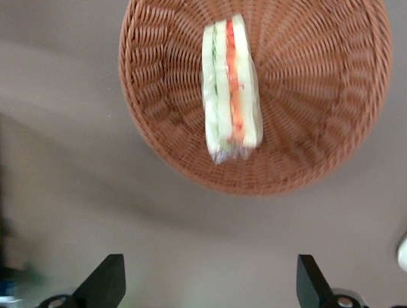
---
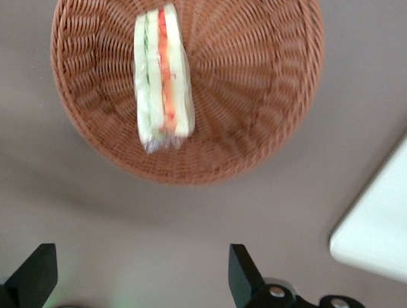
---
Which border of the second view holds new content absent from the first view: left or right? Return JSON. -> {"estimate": "right"}
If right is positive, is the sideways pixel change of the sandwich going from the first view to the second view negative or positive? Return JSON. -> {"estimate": "negative"}
